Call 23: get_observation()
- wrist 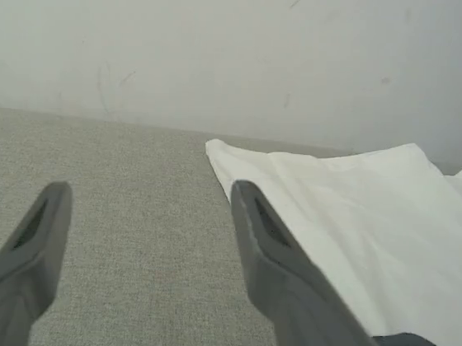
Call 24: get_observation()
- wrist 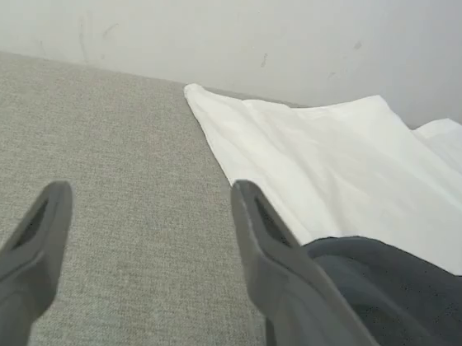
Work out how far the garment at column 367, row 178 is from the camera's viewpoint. 34.5 centimeters
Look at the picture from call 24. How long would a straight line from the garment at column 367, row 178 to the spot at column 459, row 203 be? 7.4 centimeters
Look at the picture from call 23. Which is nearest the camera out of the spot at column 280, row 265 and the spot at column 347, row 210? the spot at column 280, row 265
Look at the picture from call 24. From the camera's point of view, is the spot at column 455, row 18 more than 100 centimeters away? no
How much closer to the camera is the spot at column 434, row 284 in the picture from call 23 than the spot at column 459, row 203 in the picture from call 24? 5.9 centimeters
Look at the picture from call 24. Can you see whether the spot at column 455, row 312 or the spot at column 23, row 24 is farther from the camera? the spot at column 23, row 24
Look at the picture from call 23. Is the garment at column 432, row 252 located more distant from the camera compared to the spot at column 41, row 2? no
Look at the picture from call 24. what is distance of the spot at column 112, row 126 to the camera 31.1 centimeters
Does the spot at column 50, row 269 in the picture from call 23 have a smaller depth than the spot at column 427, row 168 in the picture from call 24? yes
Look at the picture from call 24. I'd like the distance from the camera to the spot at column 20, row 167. 24.5 centimeters
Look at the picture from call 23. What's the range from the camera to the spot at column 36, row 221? 8.3 centimeters
